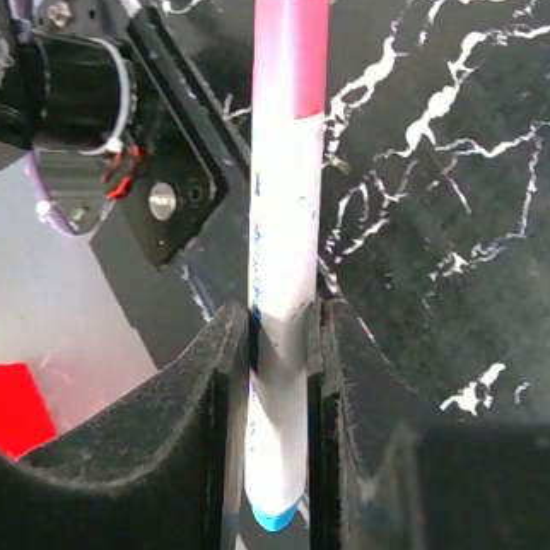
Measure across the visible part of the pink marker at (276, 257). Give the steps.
Real size ≈ 1.2 cm
Edges: (250, 257), (317, 259)
Apparent size = √((317 - 250)² + (259 - 257)²) = 67 px
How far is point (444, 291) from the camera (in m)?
0.30
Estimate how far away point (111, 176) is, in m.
0.43
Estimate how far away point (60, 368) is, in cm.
47.8
